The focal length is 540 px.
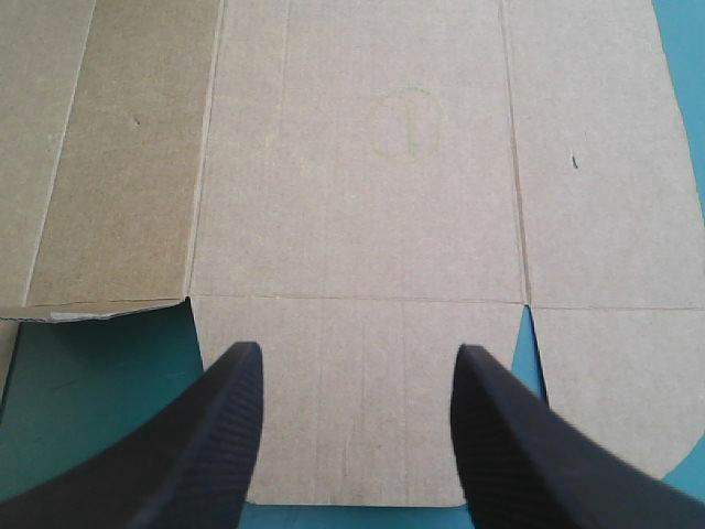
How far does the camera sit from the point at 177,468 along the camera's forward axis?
0.235ft

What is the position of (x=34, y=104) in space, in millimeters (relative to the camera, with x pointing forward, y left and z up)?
(351, 202, 86)

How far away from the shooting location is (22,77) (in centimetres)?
35.8

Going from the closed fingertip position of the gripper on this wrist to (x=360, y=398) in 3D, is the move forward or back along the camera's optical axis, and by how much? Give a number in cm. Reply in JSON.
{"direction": "forward", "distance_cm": 15.4}

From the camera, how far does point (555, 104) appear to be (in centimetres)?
33.7

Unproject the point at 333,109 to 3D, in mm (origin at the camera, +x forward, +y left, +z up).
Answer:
(340, 11, 81)

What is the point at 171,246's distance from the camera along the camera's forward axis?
30.9 centimetres

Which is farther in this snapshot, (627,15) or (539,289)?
(627,15)

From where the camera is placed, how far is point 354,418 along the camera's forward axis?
273mm

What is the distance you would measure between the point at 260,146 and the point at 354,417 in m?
0.17

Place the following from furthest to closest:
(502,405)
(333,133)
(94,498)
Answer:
(333,133) → (502,405) → (94,498)

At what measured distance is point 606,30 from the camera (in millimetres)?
356

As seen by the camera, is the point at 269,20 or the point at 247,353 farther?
the point at 269,20

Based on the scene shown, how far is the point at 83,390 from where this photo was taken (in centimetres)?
28.7

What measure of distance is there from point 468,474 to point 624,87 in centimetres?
30.9

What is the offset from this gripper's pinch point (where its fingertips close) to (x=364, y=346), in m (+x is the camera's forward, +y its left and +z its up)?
(0.163, -0.005, -0.024)

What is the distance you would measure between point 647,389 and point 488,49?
8.70 inches

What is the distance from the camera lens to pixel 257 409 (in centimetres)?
11.4

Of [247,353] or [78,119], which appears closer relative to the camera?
[247,353]

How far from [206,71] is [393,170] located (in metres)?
0.14

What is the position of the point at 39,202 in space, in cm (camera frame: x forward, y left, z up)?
(32.5, 18.5, 2.2)

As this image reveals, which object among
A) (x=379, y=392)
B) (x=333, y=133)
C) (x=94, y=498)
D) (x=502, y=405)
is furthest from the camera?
(x=333, y=133)

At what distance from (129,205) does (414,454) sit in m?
0.21

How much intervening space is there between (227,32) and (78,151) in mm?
122

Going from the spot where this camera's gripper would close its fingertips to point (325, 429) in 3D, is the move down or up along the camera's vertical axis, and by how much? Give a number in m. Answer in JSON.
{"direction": "down", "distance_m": 0.062}

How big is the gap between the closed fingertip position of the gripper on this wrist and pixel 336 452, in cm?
16.2

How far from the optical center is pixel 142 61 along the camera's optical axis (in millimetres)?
359
